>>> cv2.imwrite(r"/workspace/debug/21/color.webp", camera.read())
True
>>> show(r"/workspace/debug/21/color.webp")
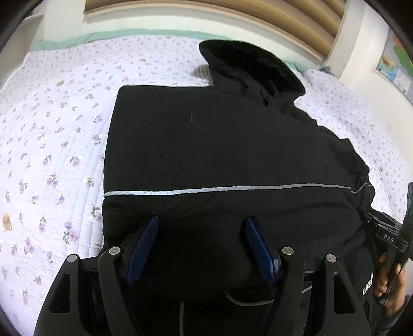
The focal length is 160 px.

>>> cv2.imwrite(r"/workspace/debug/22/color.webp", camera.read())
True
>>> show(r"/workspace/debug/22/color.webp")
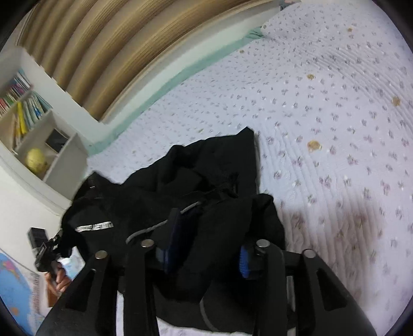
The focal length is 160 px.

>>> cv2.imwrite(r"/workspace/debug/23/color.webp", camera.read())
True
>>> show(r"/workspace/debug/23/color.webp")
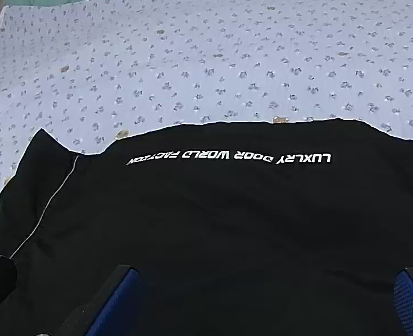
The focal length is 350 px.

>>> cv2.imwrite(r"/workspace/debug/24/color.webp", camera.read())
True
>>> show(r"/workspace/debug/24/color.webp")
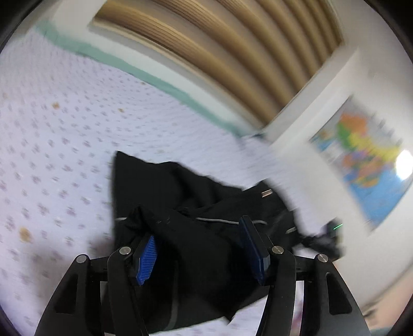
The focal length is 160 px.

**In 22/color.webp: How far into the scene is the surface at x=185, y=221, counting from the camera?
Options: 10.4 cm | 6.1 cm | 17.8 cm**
10.4 cm

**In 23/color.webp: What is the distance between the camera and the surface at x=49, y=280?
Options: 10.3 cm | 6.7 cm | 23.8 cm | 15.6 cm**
23.8 cm

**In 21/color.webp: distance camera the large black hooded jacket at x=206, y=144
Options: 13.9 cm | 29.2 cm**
13.9 cm

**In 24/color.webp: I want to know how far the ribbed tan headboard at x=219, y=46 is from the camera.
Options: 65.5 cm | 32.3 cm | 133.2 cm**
65.5 cm

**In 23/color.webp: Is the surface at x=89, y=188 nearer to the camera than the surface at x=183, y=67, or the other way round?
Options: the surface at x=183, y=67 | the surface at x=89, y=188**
the surface at x=89, y=188

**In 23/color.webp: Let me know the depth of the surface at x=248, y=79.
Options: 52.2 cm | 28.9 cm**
52.2 cm

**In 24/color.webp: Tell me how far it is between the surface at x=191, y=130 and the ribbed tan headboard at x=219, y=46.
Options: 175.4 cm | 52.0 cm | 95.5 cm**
52.0 cm

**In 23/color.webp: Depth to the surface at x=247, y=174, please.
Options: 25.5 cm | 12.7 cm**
25.5 cm

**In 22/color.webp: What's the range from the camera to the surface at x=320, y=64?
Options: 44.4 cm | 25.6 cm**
25.6 cm

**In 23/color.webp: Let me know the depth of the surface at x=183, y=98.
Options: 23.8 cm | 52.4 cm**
52.4 cm

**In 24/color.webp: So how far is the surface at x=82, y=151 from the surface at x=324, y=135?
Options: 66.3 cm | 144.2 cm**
144.2 cm

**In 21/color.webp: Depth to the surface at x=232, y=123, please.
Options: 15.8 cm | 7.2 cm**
15.8 cm

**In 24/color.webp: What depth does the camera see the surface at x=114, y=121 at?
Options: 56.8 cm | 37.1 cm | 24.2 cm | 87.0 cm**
37.1 cm

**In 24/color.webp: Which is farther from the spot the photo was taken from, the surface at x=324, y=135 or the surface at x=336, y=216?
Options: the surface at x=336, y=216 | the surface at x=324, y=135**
the surface at x=324, y=135

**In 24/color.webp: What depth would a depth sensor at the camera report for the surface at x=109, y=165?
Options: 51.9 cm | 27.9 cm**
27.9 cm

